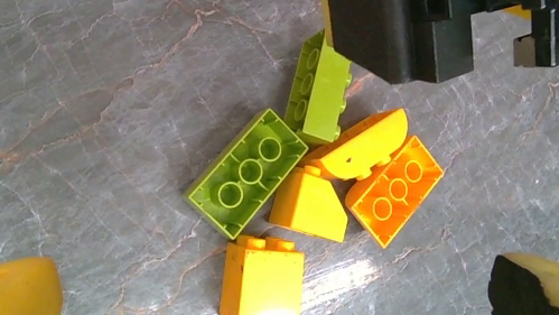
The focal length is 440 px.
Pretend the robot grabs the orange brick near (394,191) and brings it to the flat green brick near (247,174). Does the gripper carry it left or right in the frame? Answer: left
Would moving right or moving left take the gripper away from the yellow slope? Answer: left
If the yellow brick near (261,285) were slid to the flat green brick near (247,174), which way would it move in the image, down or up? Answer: up
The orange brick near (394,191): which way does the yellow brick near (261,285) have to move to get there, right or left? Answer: right
